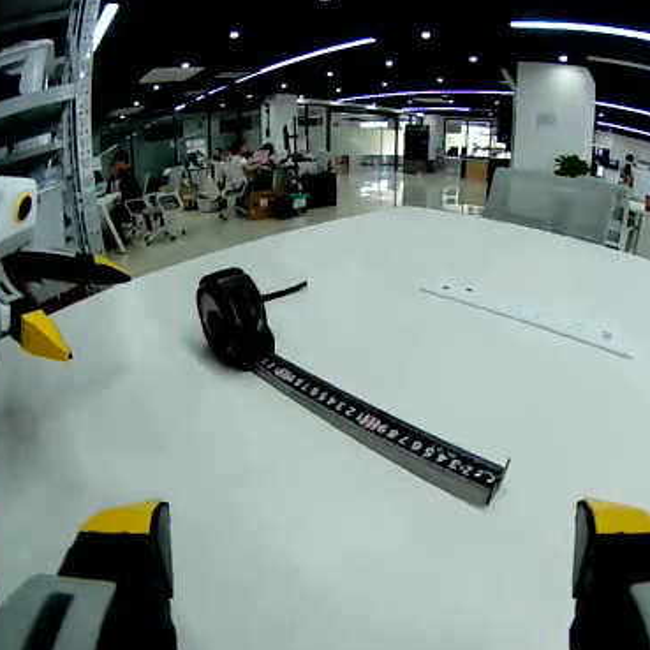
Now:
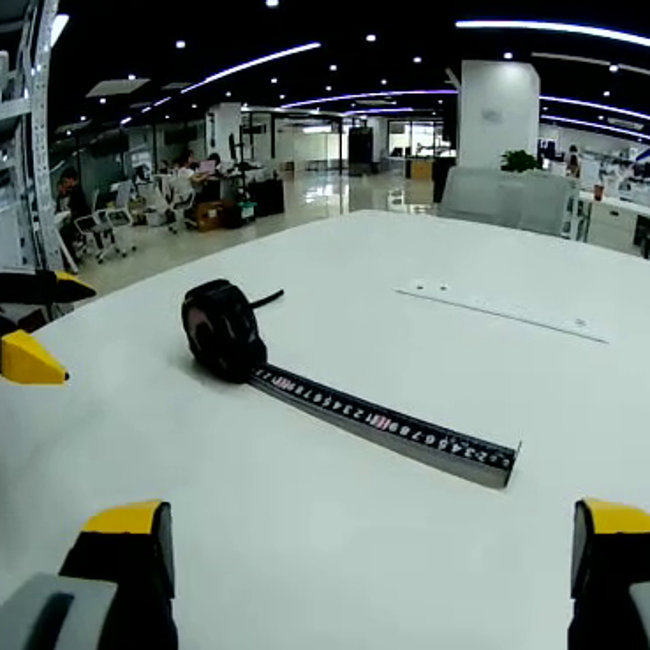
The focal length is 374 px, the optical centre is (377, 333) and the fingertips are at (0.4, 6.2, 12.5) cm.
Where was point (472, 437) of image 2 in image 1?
[460, 448]
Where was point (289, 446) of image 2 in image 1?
[279, 438]
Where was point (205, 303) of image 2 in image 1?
[215, 291]
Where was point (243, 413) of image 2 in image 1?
[245, 401]
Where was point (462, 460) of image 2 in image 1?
[446, 472]
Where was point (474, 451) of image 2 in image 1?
[460, 464]
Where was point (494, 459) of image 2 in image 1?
[479, 474]
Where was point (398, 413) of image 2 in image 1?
[389, 415]
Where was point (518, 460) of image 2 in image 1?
[505, 478]
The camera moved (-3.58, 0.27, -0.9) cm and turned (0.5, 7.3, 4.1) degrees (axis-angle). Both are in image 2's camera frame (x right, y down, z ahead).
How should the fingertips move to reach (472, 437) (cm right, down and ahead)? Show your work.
Match in image 1: (460, 448)
Lens distortion: small
Corrected for the turn = (460, 448) rotated by (-0.5, -7.3, -4.1) degrees = (419, 445)
Disparity in x = 419 - 472 = -53 px
Pixels from centre = 419 - 377 = 42 px
Depth = (focal length × move right - pixels from centre × move ahead) / disparity = (374 × (-3.58) - 42 × (-0.9)) / (-53) = (-1338.92 - (-37.8)) / (-53) = -1301.12 / (-53) = 24.5 cm
Right of the camera ≈ 6.6 cm
Down from the camera ≈ 7.2 cm
From the fingertips = (right, down, depth) - fingertips = (6.6, 7.2, 24.5) - (0.4, 6.2, 12.5) = (6.2, 1.0, 12.0) cm
Would the fingertips close on that exact spot? no
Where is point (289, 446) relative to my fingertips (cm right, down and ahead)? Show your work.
Match in image 1: (279, 438)
Lens distortion: small
Corrected for the turn = (279, 438) rotated by (-0.5, -7.3, -4.1) degrees = (234, 455)
Disparity in x = 234 - 289 = -55 px
Pixels from centre = 234 - 377 = -143 px
Depth = (focal length × move right - pixels from centre × move ahead) / disparity = (374 × (-3.58) - (-143) × (-0.9)) / (-55) = (-1338.92 - 128.7) / (-55) = -1467.62 / (-55) = 26.7 cm
Right of the camera ≈ -6.6 cm
Down from the camera ≈ 8.5 cm
From the fingertips = (right, down, depth) - fingertips = (-6.6, 8.5, 26.7) - (0.4, 6.2, 12.5) = (-7.0, 2.3, 14.2) cm
Would the fingertips close on that exact spot? no
